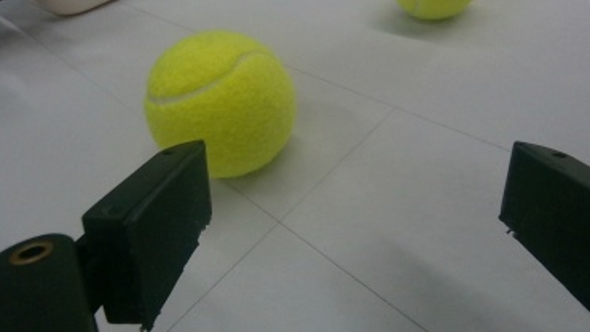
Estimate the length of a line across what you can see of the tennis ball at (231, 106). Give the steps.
True span ≈ 6.2 cm
Opposite edges: (157, 63), (287, 140)
Span in pixels = √((287 - 157)² + (140 - 63)²) = 151 px
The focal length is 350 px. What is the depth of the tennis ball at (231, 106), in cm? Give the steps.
Depth = focal length · true span / span in pixels = 350 · 6.2 / 151 = 14.4 cm
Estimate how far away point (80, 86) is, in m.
0.259
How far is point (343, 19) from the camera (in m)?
0.285
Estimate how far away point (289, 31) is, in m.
0.281
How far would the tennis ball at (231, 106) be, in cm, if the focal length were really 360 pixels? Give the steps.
Depth = focal length · true span / span in pixels = 360 · 6.2 / 151 = 14.8 cm
